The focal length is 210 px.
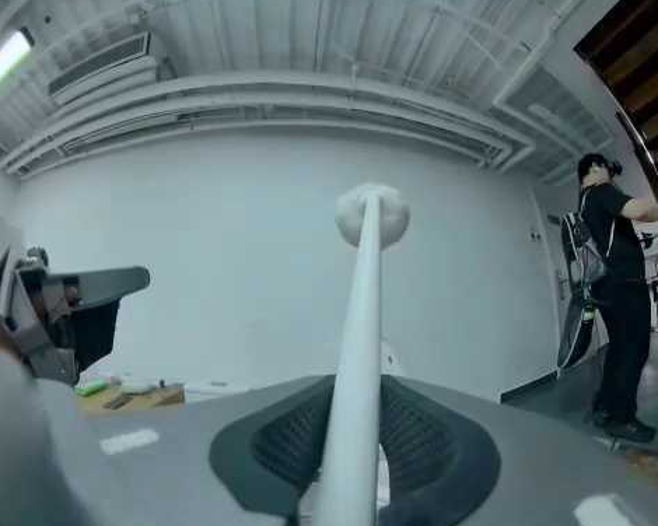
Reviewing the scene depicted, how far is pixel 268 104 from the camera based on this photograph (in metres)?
1.380

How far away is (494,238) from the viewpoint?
4.860 ft

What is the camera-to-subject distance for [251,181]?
1.437m

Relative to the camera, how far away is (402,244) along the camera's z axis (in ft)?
4.542

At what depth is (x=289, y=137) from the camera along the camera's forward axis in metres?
1.565

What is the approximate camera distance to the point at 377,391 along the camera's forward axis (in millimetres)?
92

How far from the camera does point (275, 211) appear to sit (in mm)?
1386

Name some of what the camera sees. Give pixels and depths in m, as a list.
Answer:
- handle (353, 392): 0.091 m

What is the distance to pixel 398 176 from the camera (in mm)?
1543

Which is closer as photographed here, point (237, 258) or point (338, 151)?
point (237, 258)

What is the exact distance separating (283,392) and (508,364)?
1.960 m

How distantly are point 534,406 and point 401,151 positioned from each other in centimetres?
257.0

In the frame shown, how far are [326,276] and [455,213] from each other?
1.165 metres

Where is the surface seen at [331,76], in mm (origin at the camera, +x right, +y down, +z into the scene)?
(-26, -1186, 1102)

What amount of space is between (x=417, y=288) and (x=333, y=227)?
0.694 m

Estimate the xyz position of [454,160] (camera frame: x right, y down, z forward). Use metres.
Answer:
(1.154, -0.999, 1.673)

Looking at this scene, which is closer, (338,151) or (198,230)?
(198,230)
